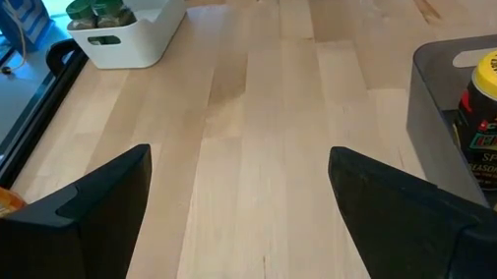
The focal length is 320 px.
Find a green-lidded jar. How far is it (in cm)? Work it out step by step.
Location: (79, 10)
Endpoints: (68, 14), (93, 12)
Span in the image = sqrt((93 - 68)**2 + (14 - 12)**2) = 25 px
Physical span ~ 3.6 cm
Depth = focal length * physical span / span in the image = 320 * 3.6 / 25 = 46.1 cm
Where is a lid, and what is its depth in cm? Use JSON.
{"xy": [494, 72], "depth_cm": 20.0}
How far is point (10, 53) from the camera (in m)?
2.722
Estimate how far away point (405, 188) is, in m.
0.073
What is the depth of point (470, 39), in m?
0.267
